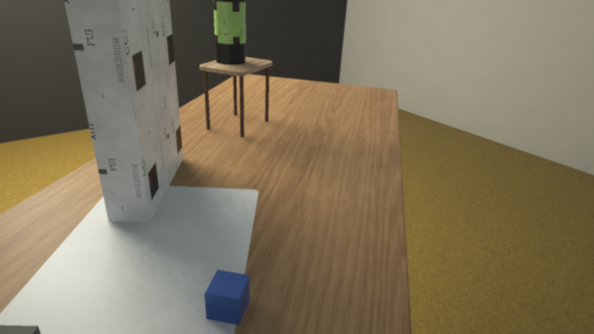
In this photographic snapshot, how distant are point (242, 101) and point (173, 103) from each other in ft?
0.571

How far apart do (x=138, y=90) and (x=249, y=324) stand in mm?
288

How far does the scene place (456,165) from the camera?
9.081ft

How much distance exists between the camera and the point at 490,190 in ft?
8.037

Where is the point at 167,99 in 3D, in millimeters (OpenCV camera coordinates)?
(-191, -100, 565)

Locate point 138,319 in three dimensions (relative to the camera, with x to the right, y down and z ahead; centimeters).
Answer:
(-14.9, 14.4, 36.2)

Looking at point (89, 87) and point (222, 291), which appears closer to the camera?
point (222, 291)

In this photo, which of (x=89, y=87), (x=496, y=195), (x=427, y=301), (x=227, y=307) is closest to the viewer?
(x=227, y=307)

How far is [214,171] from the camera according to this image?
639mm

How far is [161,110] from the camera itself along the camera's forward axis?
53.7 cm

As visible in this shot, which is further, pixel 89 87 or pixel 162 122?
pixel 162 122

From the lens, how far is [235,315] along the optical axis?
35.6 cm

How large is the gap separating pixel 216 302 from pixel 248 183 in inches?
10.71

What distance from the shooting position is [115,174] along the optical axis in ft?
1.530

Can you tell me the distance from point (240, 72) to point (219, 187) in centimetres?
24.2

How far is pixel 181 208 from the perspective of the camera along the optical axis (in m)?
0.534

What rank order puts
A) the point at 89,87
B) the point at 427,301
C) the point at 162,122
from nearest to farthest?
the point at 89,87 → the point at 162,122 → the point at 427,301

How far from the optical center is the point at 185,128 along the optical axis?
808mm

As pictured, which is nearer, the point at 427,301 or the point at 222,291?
the point at 222,291

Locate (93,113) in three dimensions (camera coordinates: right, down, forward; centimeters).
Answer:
(-23.0, -6.0, 43.2)

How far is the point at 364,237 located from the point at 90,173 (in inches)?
17.31

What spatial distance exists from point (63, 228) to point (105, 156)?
0.113m

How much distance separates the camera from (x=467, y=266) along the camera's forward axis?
1774mm
